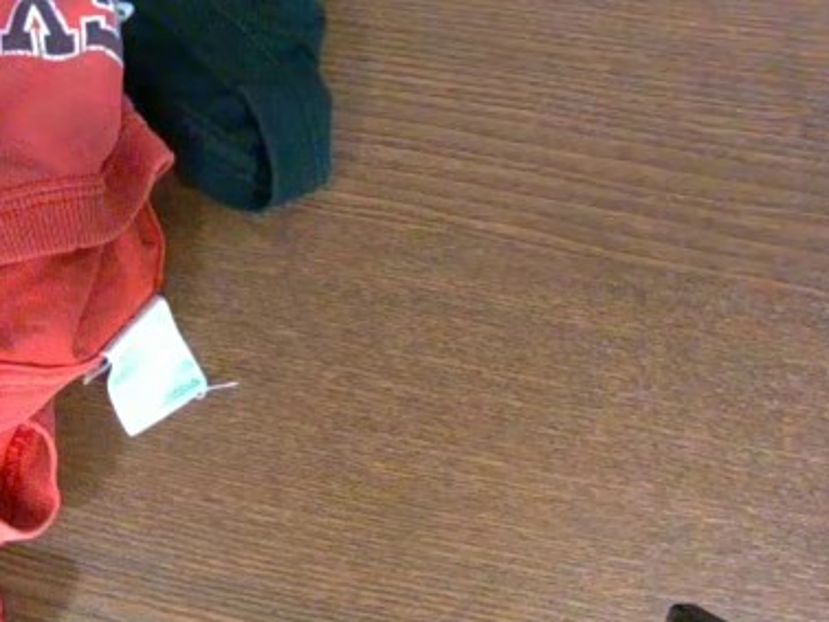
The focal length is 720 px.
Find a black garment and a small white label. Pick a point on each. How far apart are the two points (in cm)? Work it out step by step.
Black garment: at (223, 84), depth ≈ 23.3 cm
Small white label: at (155, 372), depth ≈ 24.4 cm
Difference across the image ≈ 9.7 cm
Depth difference = 24.4 - 23.3 = 1.1 cm
Total distance = √(difference across the image² + depth difference²) = √(9.7² + 1.1²) = 9.8 cm
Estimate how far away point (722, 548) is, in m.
0.221
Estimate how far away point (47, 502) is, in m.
0.237
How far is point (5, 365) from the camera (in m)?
0.206
